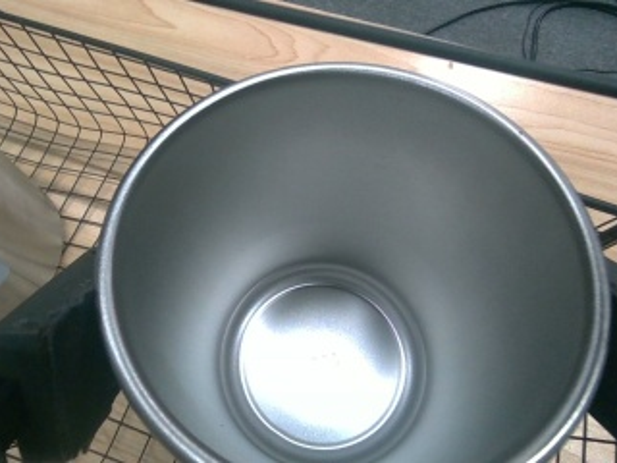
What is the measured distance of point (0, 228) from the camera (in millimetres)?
154

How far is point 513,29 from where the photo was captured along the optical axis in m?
1.224

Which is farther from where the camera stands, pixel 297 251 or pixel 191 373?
pixel 297 251

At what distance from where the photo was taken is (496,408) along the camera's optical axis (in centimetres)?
7.6

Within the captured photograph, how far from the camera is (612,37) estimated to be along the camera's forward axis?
3.980 ft

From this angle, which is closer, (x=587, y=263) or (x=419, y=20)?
(x=587, y=263)

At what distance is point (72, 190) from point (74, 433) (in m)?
0.178

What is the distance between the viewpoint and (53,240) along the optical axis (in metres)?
0.187

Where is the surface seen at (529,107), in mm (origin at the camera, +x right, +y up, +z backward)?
(129, 73, -248)

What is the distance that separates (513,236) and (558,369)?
25 mm

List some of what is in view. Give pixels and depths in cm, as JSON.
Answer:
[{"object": "empty steel cup", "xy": [353, 271], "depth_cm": 11.4}]

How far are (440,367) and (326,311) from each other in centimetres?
3.3

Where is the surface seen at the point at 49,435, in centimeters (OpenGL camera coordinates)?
(-3.9, -3.1, -6.1)

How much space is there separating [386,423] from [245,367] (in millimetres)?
37

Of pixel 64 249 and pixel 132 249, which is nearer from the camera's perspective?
pixel 132 249

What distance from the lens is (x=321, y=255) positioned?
112mm

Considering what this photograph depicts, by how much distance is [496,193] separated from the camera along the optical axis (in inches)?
3.22

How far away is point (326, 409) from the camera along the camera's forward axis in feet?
0.332
